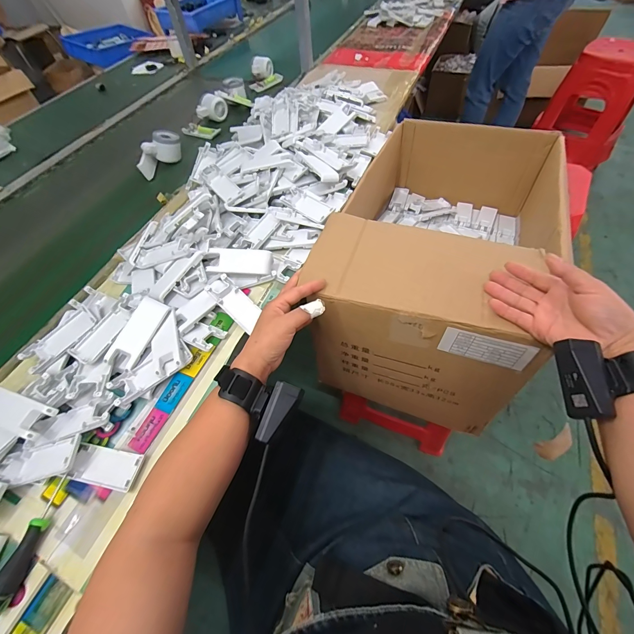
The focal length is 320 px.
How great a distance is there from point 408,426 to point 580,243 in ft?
4.18

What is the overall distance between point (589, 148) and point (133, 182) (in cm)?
192.7

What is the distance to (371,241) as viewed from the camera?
1.590ft

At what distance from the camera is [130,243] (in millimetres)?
580

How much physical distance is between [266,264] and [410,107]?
93.74 inches

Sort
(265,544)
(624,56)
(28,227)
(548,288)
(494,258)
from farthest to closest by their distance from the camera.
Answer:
(624,56)
(28,227)
(265,544)
(494,258)
(548,288)

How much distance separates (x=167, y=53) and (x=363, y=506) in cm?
159.7

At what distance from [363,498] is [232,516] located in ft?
0.81

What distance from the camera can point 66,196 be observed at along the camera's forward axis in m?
0.73

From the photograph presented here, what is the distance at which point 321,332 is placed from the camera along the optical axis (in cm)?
51.1

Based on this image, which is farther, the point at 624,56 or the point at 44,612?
the point at 624,56

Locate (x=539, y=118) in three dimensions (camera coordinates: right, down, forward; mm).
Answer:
(1167, -1038, 1653)

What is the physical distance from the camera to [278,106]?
0.70 m

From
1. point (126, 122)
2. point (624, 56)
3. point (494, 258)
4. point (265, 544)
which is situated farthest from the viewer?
point (624, 56)

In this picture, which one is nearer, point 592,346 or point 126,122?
point 592,346

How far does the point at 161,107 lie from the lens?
1.02 meters

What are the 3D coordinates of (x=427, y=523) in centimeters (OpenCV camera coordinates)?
(13.6, 25.3, 38.7)

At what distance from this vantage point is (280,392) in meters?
0.36

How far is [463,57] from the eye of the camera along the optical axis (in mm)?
2132

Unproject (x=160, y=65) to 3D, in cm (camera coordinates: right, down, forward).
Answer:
(-58.4, -93.8, 117.5)

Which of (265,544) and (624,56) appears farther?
(624,56)

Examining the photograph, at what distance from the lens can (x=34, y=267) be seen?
604 mm

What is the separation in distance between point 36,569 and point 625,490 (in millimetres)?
554
